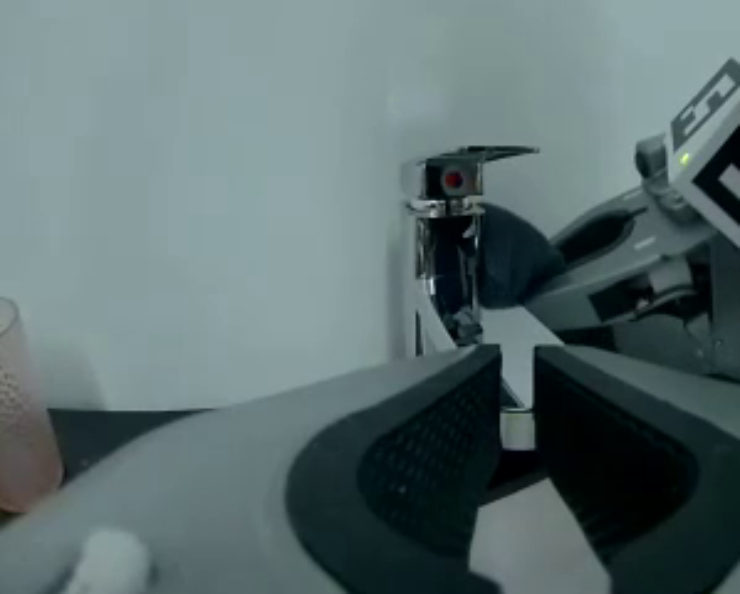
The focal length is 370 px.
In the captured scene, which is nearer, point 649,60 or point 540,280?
point 540,280

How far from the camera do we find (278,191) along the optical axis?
9.64 inches

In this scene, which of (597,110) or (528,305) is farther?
(597,110)

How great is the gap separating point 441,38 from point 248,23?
13.0 cm

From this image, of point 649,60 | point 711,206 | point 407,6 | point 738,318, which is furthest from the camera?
point 649,60

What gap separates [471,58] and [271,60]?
140 millimetres

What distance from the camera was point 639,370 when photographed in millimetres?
85

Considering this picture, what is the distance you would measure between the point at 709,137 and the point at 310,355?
0.275 metres

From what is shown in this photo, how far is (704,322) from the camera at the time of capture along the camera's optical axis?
15.3cm

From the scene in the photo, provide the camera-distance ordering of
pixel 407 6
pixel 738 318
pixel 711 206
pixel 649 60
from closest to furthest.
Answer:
pixel 711 206 < pixel 738 318 < pixel 407 6 < pixel 649 60

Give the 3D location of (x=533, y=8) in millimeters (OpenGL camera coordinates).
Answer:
(115, 221, -211)

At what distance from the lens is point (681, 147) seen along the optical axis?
113mm

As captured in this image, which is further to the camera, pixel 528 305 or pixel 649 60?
pixel 649 60

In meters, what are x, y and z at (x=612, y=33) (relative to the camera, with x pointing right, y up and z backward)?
(0.205, 0.228, -0.224)

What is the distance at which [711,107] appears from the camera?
10.0cm

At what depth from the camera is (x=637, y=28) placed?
0.731 feet

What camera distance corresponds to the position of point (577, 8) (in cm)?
21.2

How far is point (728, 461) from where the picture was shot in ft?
0.146

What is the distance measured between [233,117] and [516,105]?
0.661 feet

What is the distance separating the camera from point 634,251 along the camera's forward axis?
148 millimetres

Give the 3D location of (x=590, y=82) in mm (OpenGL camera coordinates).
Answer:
(181, 178, -241)

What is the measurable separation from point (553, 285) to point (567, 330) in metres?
0.028

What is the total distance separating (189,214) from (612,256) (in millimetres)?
250
